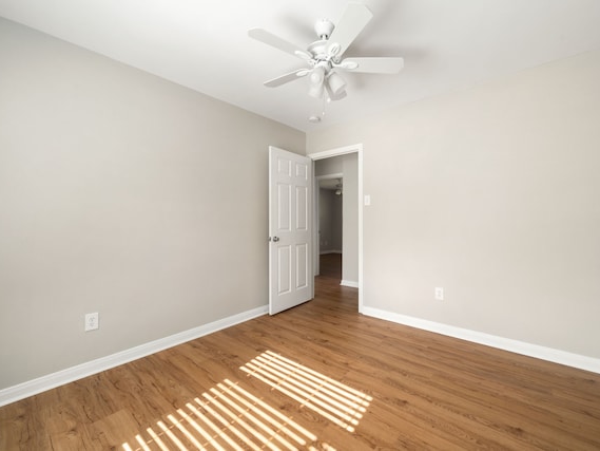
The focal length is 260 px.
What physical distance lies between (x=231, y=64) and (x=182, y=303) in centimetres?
222

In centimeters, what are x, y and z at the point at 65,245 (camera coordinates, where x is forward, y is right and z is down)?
(198, -170, 15)

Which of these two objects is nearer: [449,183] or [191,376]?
[191,376]

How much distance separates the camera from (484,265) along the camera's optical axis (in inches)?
91.5

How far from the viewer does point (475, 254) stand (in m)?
2.38

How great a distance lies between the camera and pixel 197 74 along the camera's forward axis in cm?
238

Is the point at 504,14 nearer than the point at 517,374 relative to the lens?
Yes

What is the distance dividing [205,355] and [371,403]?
1.46 m

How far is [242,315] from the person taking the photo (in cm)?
306

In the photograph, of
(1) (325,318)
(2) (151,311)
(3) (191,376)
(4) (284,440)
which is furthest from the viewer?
(1) (325,318)

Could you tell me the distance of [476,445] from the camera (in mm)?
1277

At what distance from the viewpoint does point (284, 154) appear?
130 inches

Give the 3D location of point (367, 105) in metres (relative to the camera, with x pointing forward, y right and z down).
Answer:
(2.88, 0.78, -1.37)

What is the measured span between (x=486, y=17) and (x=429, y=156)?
1.24m

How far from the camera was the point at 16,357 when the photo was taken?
181 centimetres

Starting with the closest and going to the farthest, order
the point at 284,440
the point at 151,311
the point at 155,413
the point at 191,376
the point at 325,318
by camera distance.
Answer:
the point at 284,440, the point at 155,413, the point at 191,376, the point at 151,311, the point at 325,318

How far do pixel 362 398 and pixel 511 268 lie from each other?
5.70 feet

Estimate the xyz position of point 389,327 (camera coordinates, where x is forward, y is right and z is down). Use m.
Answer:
(2.76, 0.99, 1.12)

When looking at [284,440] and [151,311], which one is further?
[151,311]

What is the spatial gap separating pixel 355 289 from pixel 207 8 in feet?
13.0

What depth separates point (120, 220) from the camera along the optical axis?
2.22 metres

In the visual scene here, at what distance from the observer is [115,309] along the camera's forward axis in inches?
86.1

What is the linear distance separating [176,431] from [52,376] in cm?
114
